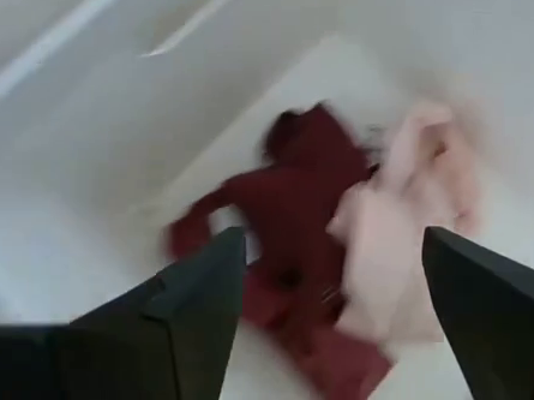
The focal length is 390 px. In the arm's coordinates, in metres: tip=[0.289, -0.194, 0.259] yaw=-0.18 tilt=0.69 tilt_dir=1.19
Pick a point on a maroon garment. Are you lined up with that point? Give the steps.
Maroon garment: pixel (285, 195)
Going straight down, the gripper lands at: (269, 286)
Gap right in the image ≈ 0.007 m
Gap up in the image ≈ 0.065 m
Image right, in the arm's axes = (cos(yaw), sin(yaw)) = (cos(-0.18), sin(-0.18)) = (0.984, -0.179)
Image up, in the arm's axes = (-sin(yaw), cos(yaw)) = (0.179, 0.984)
Move = gap right × image right + gap up × image up = 0.007 × (0.984, -0.179) + 0.065 × (0.179, 0.984) = (0.019, 0.063) m
Goal = tip + move = (0.289, -0.194) + (0.019, 0.063) = (0.308, -0.131) m
Length of the move = √(0.019² + 0.063²) = 0.066 m
Lined up (within 0.02 m)? 0.066 ≥ 0.02, so no
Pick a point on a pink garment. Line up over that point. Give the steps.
Pink garment: pixel (418, 195)
Going straight down, the gripper lands at: (269, 286)
Gap right in the image ≈ 0.106 m
Gap up in the image ≈ 0.066 m
Image right, in the arm's axes = (cos(yaw), sin(yaw)) = (cos(-0.18), sin(-0.18)) = (0.984, -0.179)
Image up, in the arm's axes = (-sin(yaw), cos(yaw)) = (0.179, 0.984)
Move = gap right × image right + gap up × image up = 0.106 × (0.984, -0.179) + 0.066 × (0.179, 0.984) = (0.116, 0.046) m
Goal = tip + move = (0.289, -0.194) + (0.116, 0.046) = (0.405, -0.148) m
Length of the move = √(0.116² + 0.046²) = 0.125 m
Lined up before moving (within 0.02 m)? 0.125 ≥ 0.02, so no
